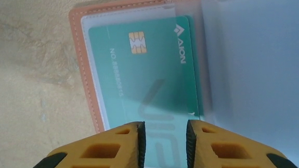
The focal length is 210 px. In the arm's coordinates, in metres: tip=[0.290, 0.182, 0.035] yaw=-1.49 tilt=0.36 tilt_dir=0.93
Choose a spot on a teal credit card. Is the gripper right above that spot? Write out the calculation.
Teal credit card: at (151, 62)
Where the gripper would land: (174, 114)
Error right in the picture ≈ -0.013 m
Error up in the picture ≈ 0.028 m
Picture right, in the arm's axes = (cos(yaw), sin(yaw)) = (cos(-1.49), sin(-1.49)) = (0.081, -0.997)
Picture up, in the arm's axes = (-sin(yaw), cos(yaw)) = (0.997, 0.081)
Move = error right · picture right + error up · picture up = -0.013 · (0.081, -0.997) + 0.028 · (0.997, 0.081) = (0.027, 0.015) m
Goal = tip + move = (0.290, 0.182) + (0.027, 0.015) = (0.317, 0.197) m
Length of the move = √(0.027² + 0.015²) = 0.031 m
Lined up (within 0.02 m)? 0.031 ≥ 0.02, so no
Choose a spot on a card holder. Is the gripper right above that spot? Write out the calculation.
Card holder: at (82, 67)
Where the gripper would land: (174, 114)
Error right in the picture ≈ -0.063 m
Error up in the picture ≈ 0.018 m
Picture right, in the arm's axes = (cos(yaw), sin(yaw)) = (cos(-1.49), sin(-1.49)) = (0.081, -0.997)
Picture up, in the arm's axes = (-sin(yaw), cos(yaw)) = (0.997, 0.081)
Move = error right · picture right + error up · picture up = -0.063 · (0.081, -0.997) + 0.018 · (0.997, 0.081) = (0.013, 0.064) m
Goal = tip + move = (0.290, 0.182) + (0.013, 0.064) = (0.303, 0.246) m
Length of the move = √(0.013² + 0.064²) = 0.065 m
Lined up (within 0.02 m)? 0.065 ≥ 0.02, so no
